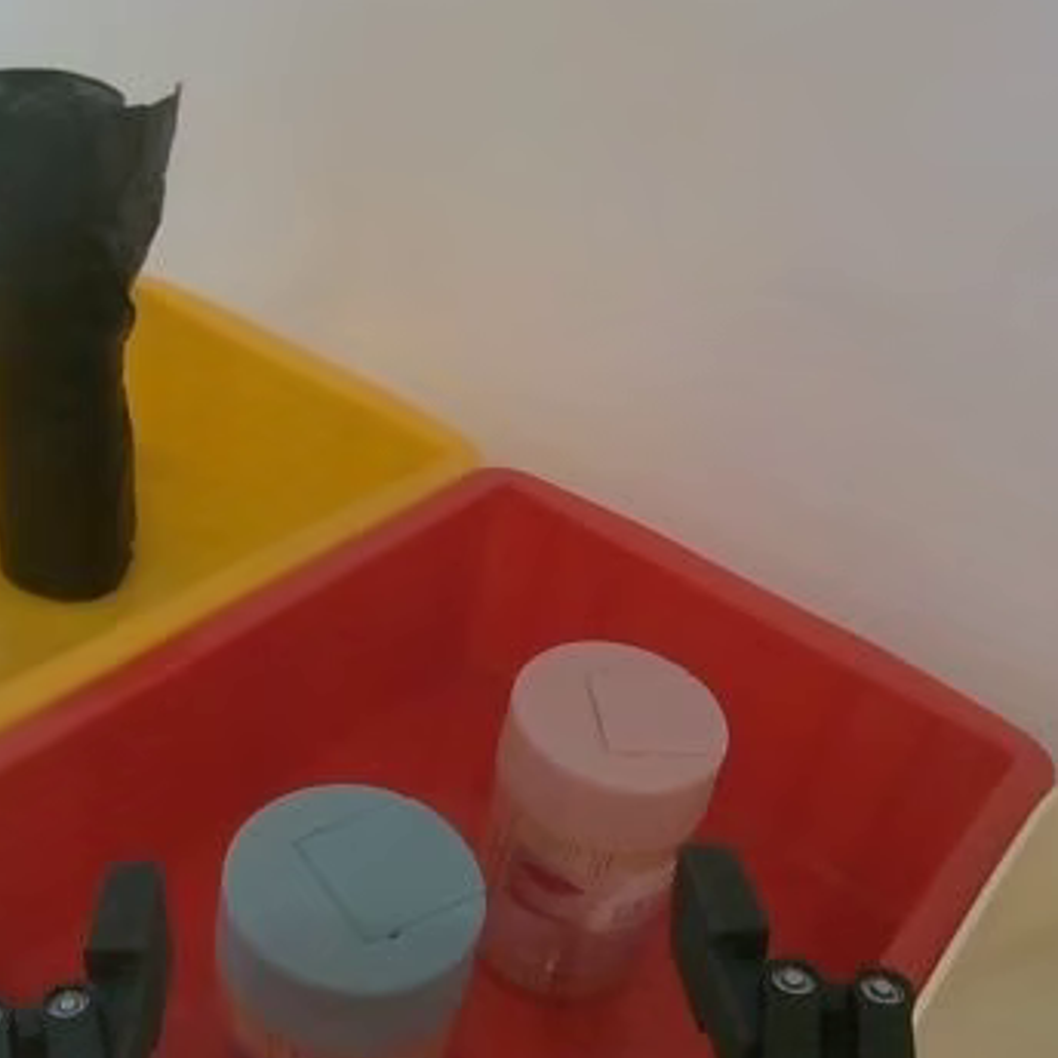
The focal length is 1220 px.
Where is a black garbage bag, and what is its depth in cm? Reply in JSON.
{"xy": [59, 167], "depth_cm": 32.0}
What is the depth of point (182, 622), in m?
0.306
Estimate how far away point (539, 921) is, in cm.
29.0
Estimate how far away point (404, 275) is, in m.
0.460
